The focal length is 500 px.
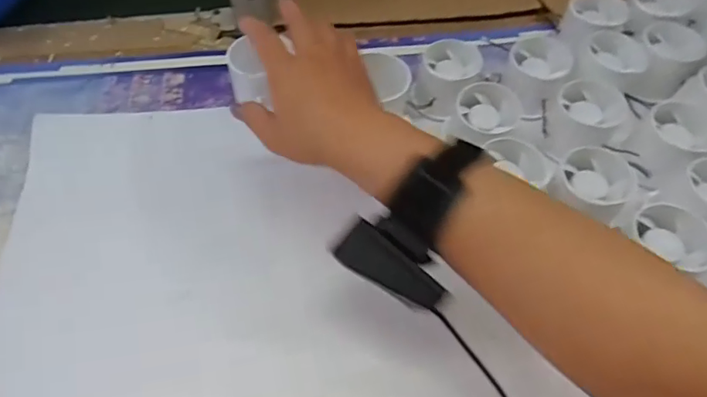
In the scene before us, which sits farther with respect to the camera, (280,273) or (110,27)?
(110,27)

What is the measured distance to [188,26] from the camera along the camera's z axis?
1.718ft

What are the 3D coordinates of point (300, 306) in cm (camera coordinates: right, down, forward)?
(-4.0, 7.8, 36.8)

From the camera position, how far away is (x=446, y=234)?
0.287 meters

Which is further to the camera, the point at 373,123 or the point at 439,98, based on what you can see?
the point at 439,98

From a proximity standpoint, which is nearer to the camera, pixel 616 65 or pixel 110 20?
pixel 616 65

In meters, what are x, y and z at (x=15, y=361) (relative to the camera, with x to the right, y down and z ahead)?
(-0.232, 0.112, 0.328)

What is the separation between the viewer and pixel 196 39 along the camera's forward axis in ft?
1.689

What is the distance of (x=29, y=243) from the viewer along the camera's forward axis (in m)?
0.371

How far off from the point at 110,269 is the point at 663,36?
0.514 meters

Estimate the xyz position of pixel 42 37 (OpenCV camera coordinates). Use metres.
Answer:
(-0.344, -0.178, 0.510)

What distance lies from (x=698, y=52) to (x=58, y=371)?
0.568 meters

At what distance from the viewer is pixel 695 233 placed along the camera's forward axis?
1.190 ft

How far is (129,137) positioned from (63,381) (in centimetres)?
20.7

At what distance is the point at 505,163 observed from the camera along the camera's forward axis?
0.401 m

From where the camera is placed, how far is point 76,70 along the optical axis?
48.6cm

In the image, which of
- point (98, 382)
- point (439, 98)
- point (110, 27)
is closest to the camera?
point (98, 382)

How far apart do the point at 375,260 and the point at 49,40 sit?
0.454m

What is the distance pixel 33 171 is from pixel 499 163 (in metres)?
0.393

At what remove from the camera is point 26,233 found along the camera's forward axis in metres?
0.377

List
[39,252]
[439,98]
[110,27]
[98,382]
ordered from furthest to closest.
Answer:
[110,27] > [439,98] > [39,252] > [98,382]

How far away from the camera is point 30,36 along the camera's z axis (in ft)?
1.674

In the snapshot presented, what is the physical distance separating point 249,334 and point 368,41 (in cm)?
32.4
